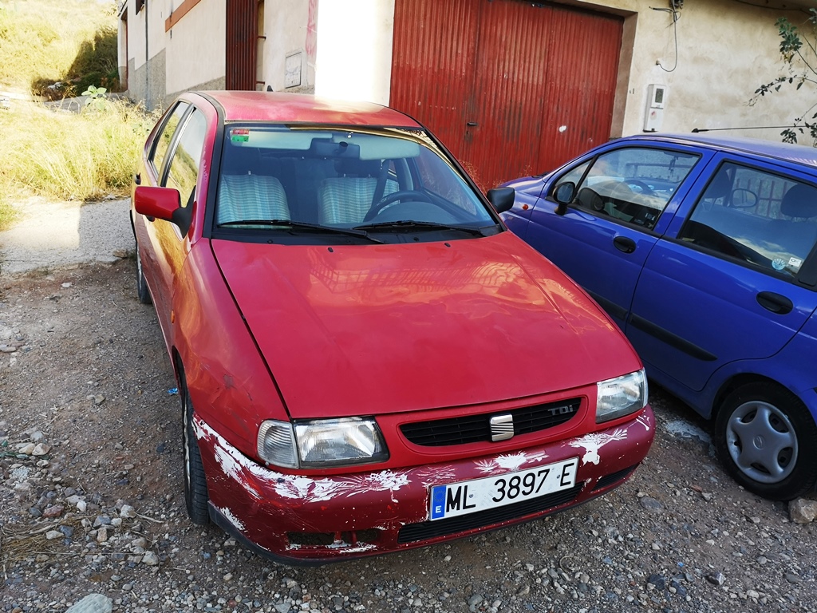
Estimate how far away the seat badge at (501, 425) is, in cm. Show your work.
Edge pixels: (501, 414), (501, 441)
Actual span ≈ 7.9 cm
Apparent span = 441 - 414 = 27 px
Focal length ≈ 640 px
Depth = focal length × actual span / apparent span = 640 × 7.9 / 27 = 187.3 cm
